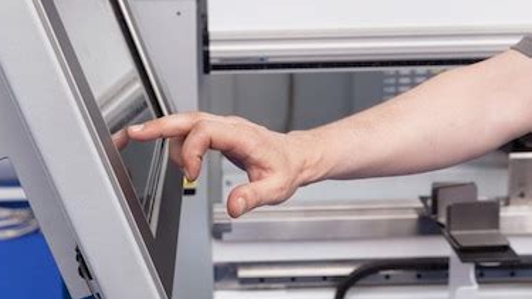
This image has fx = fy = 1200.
In camera coordinates, the touchscreen display at pixel <95, 34> has a depth of 1.10m.
The image puts pixel <475, 217> at a depth of 1.45m.
The metal bracket at pixel <470, 224> is at a depth of 1.44m.
The camera is separated from pixel <386, 57> by 1.48m.
